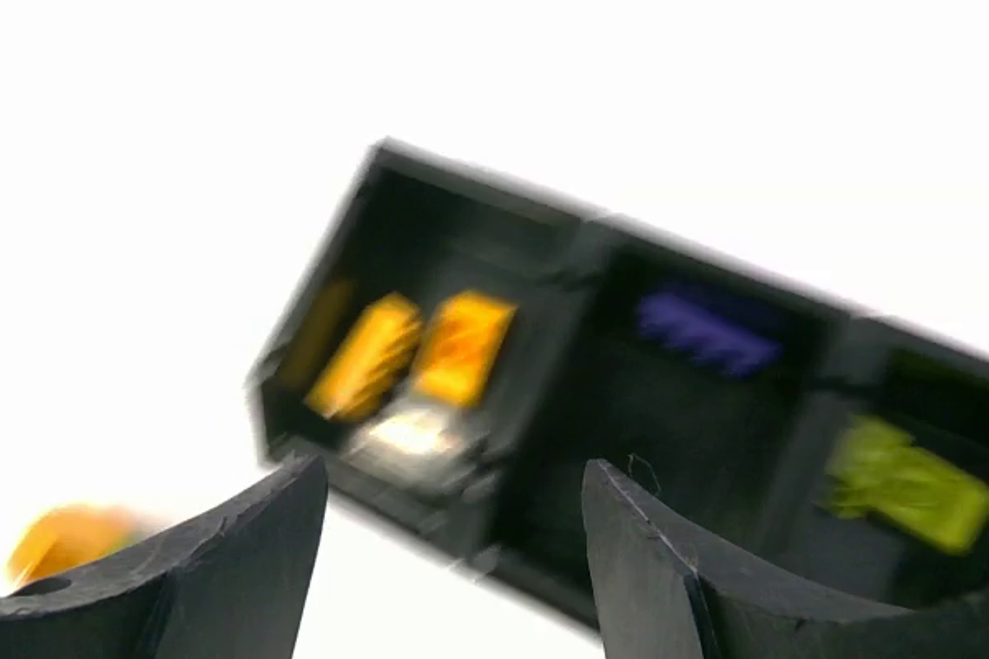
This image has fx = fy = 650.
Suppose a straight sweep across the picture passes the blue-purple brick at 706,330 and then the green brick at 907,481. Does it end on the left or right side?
right
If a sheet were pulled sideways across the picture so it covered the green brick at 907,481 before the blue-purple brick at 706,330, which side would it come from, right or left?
right
